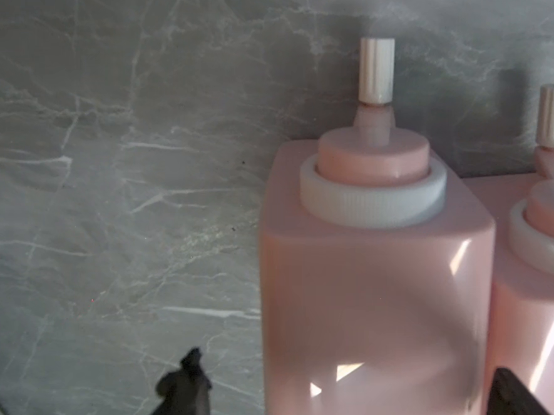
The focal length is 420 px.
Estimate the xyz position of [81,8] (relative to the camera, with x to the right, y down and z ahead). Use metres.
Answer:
(-0.064, -0.063, 0.149)

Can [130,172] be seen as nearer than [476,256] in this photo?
No

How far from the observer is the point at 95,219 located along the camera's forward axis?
17.9cm

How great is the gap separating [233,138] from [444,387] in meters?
0.105

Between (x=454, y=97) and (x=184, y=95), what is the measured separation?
0.099 meters

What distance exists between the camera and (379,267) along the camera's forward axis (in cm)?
8.8

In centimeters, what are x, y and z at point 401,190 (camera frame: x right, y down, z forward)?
(2.7, -0.3, 8.6)

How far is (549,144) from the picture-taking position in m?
0.132

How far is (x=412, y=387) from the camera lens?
3.87 inches

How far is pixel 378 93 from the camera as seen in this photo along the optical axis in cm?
13.9

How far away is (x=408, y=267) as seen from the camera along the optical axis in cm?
8.7

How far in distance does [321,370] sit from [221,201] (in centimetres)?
8.7

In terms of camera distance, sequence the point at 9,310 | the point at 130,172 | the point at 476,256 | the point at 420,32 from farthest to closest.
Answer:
the point at 9,310 > the point at 130,172 > the point at 420,32 > the point at 476,256

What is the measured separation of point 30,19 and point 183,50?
0.050m

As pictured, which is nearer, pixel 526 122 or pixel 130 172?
pixel 526 122

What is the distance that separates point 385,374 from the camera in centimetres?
9.8

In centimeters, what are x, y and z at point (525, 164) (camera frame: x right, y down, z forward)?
(9.9, -1.6, 15.3)

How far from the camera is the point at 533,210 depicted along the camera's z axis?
99 millimetres

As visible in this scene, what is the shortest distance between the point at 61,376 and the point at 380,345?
0.164m

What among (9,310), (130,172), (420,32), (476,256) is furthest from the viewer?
(9,310)

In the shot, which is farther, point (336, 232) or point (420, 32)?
point (420, 32)

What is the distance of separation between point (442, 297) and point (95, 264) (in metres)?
0.143

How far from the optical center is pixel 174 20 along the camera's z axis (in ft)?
0.483
